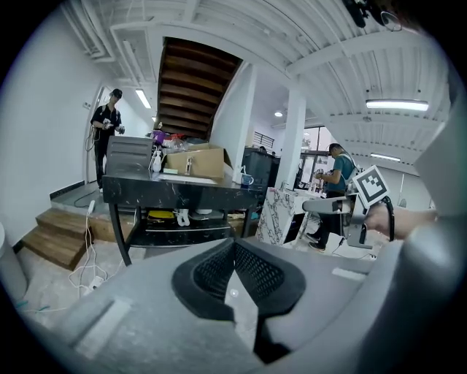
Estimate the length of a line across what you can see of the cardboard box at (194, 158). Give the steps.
Physical size ≈ 64.9 cm
Edge pixels: (166, 156), (230, 162)
Apparent size = sqrt((230 - 166)^2 + (162 - 156)^2) = 64 px
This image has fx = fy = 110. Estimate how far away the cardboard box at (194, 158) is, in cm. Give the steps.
Distance from the camera = focal length * physical size / apparent size = 110 * 64.9 / 64 = 111.5 cm
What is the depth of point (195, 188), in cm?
60.6
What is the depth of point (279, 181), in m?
1.78
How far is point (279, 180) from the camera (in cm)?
178.5
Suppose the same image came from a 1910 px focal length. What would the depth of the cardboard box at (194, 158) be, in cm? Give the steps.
Distance from the camera = focal length * physical size / apparent size = 1910 * 64.9 / 64 = 1936.9 cm
